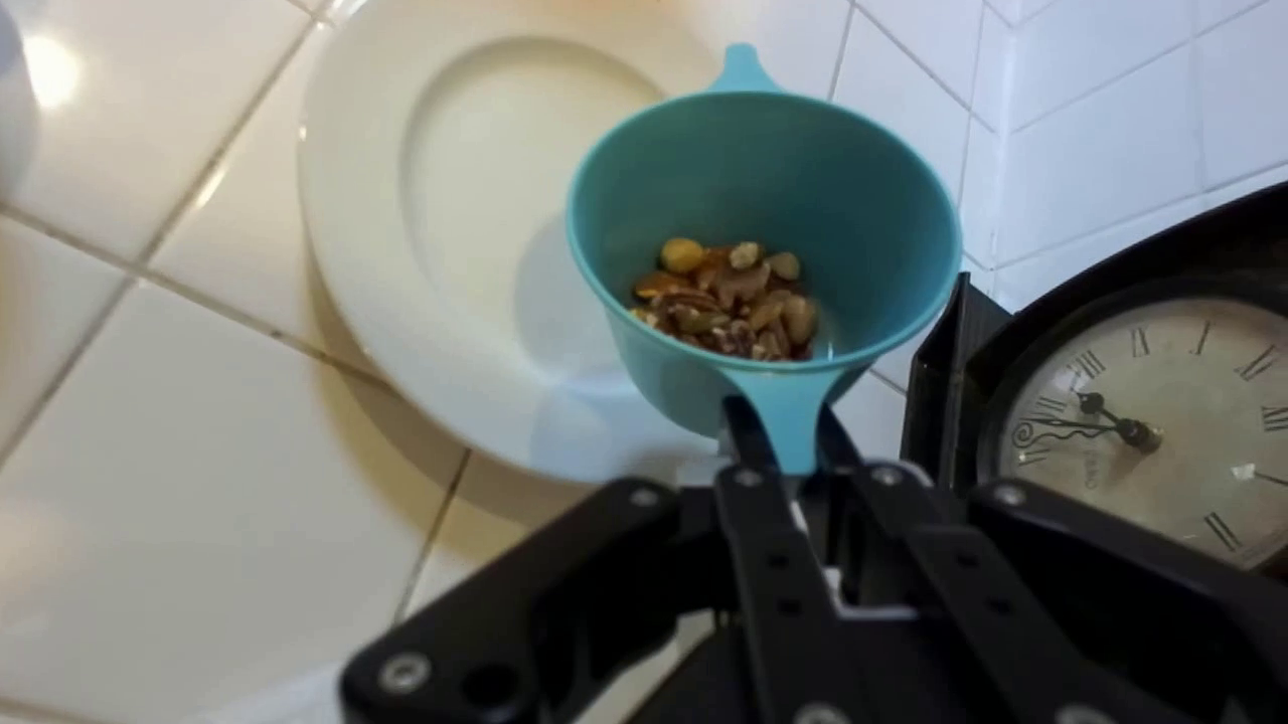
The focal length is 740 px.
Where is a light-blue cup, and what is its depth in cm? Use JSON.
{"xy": [795, 171], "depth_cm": 21.5}
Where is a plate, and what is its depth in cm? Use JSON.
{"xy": [483, 151], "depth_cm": 28.1}
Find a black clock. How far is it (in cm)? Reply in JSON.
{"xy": [1156, 433], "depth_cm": 28.5}
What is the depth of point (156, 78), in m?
0.233
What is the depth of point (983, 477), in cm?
33.6
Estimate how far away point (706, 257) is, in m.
0.232
